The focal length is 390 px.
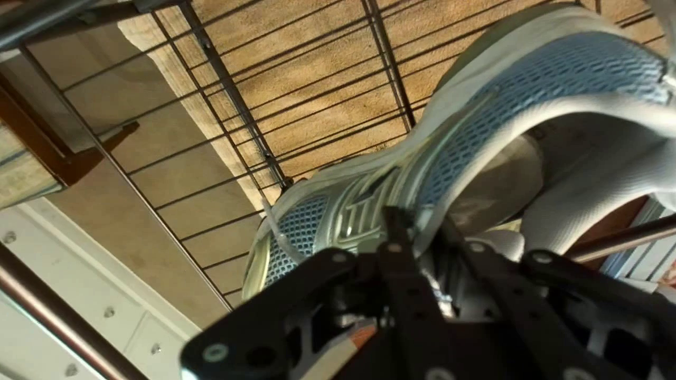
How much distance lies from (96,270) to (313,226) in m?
1.68

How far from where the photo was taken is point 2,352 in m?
1.16

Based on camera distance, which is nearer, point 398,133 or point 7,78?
point 398,133

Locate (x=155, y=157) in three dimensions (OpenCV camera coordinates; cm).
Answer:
(-67.9, -12.6, 141.4)

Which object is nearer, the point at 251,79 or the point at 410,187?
the point at 410,187

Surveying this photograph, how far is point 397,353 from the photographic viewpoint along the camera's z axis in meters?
0.08

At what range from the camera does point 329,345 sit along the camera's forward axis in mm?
117

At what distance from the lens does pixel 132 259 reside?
165.4 cm

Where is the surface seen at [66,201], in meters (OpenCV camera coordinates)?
(-1.067, 0.039, 1.505)

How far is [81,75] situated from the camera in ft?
4.11

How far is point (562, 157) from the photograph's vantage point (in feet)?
0.63

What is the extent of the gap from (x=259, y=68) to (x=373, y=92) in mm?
158

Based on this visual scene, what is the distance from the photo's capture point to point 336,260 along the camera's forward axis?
117mm

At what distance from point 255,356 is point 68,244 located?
5.746ft

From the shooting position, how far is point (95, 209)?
5.007 ft

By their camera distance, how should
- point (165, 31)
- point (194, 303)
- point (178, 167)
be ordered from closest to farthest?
1. point (165, 31)
2. point (178, 167)
3. point (194, 303)

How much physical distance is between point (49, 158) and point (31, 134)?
0.07 m
